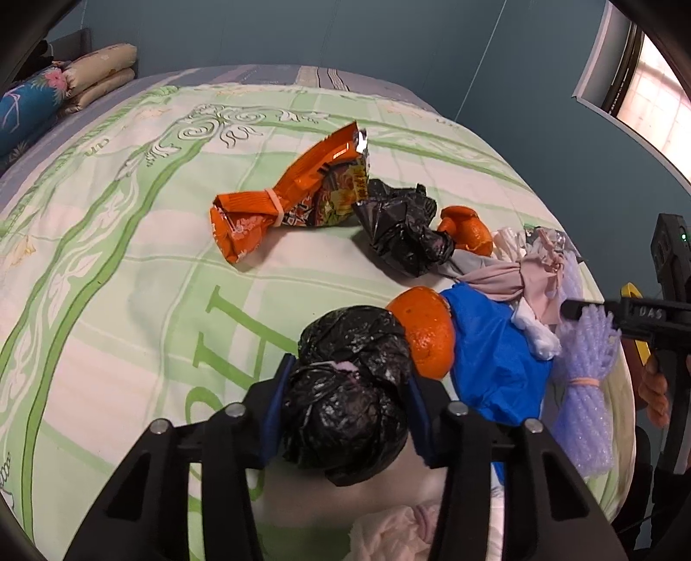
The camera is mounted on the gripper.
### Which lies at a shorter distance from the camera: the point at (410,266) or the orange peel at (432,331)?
That's the orange peel at (432,331).

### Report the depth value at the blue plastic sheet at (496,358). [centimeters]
It's about 13.2 centimeters away.

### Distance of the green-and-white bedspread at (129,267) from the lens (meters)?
0.151 meters or so.

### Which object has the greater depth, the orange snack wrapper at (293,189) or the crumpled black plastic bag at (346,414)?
the orange snack wrapper

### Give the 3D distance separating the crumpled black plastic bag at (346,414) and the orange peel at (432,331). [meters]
They're about 0.071 meters apart.

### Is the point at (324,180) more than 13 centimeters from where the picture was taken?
Yes.

